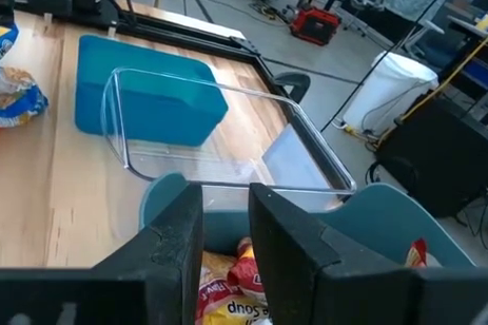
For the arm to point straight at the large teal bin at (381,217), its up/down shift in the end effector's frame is 13.2 cm down.
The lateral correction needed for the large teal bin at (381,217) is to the right.
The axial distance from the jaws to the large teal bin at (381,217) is 18.5 cm.
